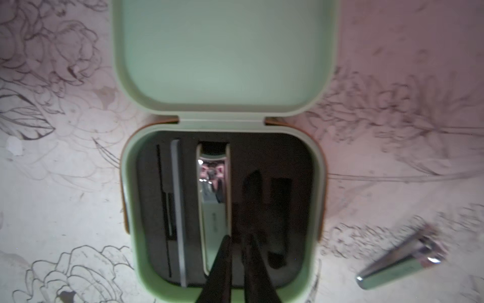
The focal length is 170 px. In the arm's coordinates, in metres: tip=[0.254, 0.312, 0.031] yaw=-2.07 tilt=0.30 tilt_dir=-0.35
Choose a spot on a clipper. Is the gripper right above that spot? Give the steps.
Clipper: at (214, 209)
Spot straight below the gripper: (239, 235)
Offset right in the picture ≈ -0.014 m
Offset up in the picture ≈ 0.017 m
Picture right, in the arm's axes = (cos(yaw), sin(yaw)) = (cos(-2.07), sin(-2.07)) = (-0.479, -0.878)
Picture up, in the arm's axes = (-sin(yaw), cos(yaw)) = (0.878, -0.479)
Move = offset right * picture right + offset up * picture up = -0.014 * (-0.479, -0.878) + 0.017 * (0.878, -0.479) = (0.022, 0.004) m
New position = tip + move = (0.254, 0.312) + (0.022, 0.004) = (0.276, 0.316) m
Distance to move = sqrt(0.022^2 + 0.004^2) = 0.022 m
Lined up (within 0.02 m)? 0.022 >= 0.02, so no
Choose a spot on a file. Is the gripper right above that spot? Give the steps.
File: at (179, 209)
Spot straight below the gripper: (239, 235)
Offset right in the picture ≈ -0.035 m
Offset up in the picture ≈ 0.016 m
Picture right, in the arm's axes = (cos(yaw), sin(yaw)) = (cos(-2.07), sin(-2.07)) = (-0.479, -0.878)
Picture up, in the arm's axes = (-sin(yaw), cos(yaw)) = (0.878, -0.479)
Move = offset right * picture right + offset up * picture up = -0.035 * (-0.479, -0.878) + 0.016 * (0.878, -0.479) = (0.031, 0.023) m
New position = tip + move = (0.254, 0.312) + (0.031, 0.023) = (0.285, 0.335) m
Distance to move = sqrt(0.031^2 + 0.023^2) = 0.039 m
Lined up (within 0.02 m)? 0.039 >= 0.02, so no
